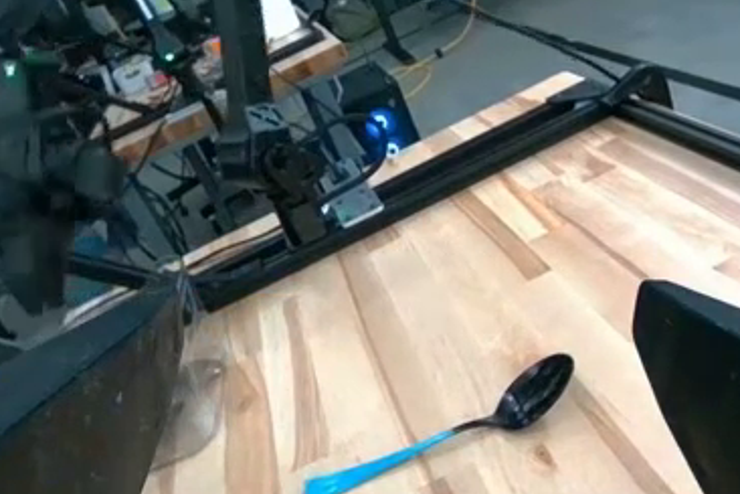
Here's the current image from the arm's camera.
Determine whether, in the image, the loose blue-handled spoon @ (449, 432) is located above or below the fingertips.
Below.
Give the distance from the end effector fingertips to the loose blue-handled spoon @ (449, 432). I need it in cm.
37.0 cm.
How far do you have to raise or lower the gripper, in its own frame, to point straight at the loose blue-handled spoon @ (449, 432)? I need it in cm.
24.3 cm down.
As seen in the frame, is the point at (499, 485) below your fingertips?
Yes.
